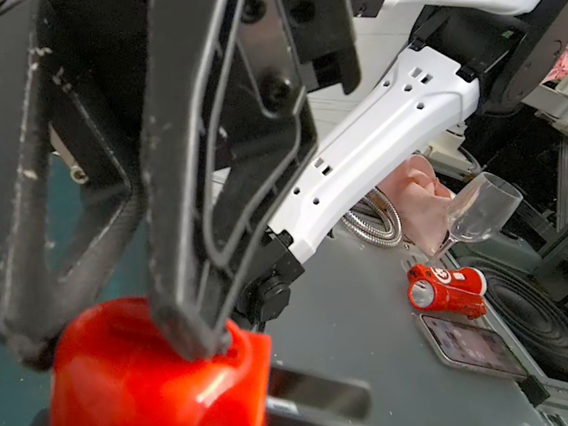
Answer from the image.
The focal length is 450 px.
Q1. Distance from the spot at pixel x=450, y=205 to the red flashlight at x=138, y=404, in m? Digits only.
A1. 0.861

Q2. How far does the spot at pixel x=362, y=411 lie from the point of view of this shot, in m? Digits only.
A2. 0.092

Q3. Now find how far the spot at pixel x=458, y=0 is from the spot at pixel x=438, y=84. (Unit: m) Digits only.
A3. 0.104

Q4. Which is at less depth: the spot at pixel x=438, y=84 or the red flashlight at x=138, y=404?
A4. red flashlight at x=138, y=404

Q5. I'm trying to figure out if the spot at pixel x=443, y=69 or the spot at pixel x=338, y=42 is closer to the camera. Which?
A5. spot at pixel x=338, y=42

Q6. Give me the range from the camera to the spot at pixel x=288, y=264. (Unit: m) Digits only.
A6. 0.411

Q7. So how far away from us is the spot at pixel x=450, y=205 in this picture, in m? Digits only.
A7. 0.879

